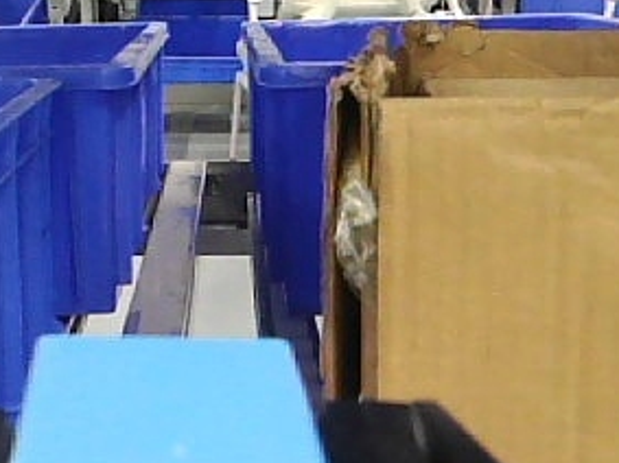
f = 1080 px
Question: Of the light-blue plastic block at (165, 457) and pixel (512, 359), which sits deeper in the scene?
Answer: pixel (512, 359)

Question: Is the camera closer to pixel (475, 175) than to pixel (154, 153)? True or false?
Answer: true

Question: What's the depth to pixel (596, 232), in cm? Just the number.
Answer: 36.7

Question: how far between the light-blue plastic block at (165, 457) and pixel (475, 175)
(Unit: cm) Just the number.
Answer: 28.1

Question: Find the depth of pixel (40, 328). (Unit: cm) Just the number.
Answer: 61.4

